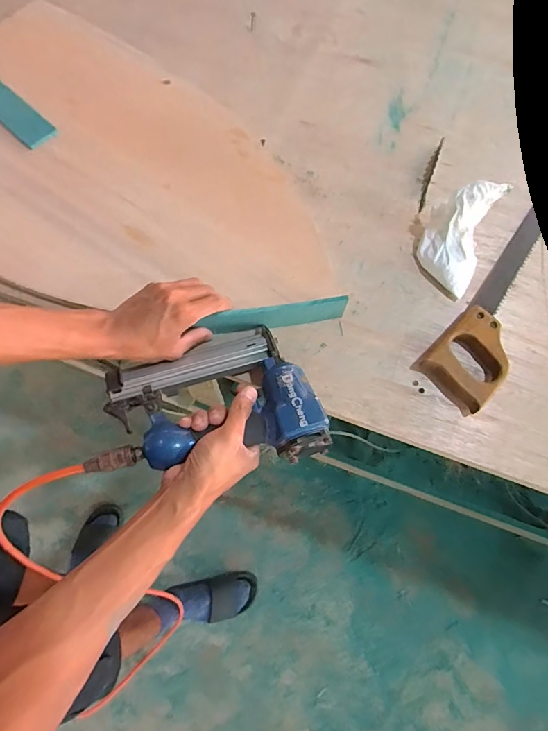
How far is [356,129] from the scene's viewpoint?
0.653m

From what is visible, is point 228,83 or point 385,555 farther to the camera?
point 385,555

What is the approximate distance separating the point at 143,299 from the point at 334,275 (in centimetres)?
25.8

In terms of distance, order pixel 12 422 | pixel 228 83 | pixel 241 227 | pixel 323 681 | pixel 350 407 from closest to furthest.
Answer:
pixel 350 407
pixel 241 227
pixel 228 83
pixel 323 681
pixel 12 422

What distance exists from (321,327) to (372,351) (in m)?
0.073

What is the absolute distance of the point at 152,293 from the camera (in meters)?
0.438

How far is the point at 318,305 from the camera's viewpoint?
493 millimetres

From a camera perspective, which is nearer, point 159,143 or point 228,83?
point 159,143

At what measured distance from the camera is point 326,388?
50.1 centimetres

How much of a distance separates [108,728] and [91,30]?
1.536 meters

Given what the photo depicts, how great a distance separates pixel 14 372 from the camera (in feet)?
4.458

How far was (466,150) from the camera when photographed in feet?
2.090

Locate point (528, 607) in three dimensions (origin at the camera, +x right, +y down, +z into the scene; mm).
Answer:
(705, 668, 1108)

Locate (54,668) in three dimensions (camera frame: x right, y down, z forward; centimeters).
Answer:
(-16.1, 22.2, 29.3)

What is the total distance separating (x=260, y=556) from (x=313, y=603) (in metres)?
0.192

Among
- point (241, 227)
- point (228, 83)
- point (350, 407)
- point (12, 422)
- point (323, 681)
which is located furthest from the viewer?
point (12, 422)

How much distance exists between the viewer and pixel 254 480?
1.219 metres

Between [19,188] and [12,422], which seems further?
[12,422]

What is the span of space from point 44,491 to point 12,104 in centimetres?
101.1

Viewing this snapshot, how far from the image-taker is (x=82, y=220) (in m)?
0.568

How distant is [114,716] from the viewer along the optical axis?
1.020 metres

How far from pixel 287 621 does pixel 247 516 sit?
296mm

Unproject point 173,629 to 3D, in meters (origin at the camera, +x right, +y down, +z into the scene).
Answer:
(-0.262, 0.691, 1.049)
